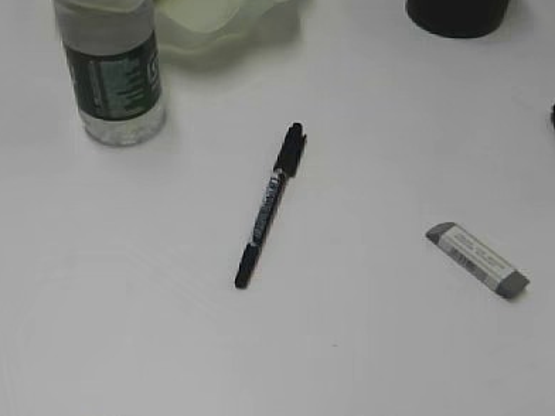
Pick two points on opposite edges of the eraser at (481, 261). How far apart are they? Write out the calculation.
True size ≈ 6.4 cm
Endpoints: (436, 225), (521, 294)
Size in pixels = √((521 − 436)² + (294 − 225)²) = 109 px
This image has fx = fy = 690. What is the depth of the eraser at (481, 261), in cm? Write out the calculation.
Distance from the camera = focal length × true size ÷ size in pixels = 690 × 6.4 ÷ 109 = 40.5 cm
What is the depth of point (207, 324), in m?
0.404
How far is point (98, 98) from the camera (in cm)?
45.1
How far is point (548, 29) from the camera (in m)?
0.555
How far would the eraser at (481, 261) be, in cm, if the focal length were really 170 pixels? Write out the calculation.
Distance from the camera = focal length × true size ÷ size in pixels = 170 × 6.4 ÷ 109 = 10.0 cm
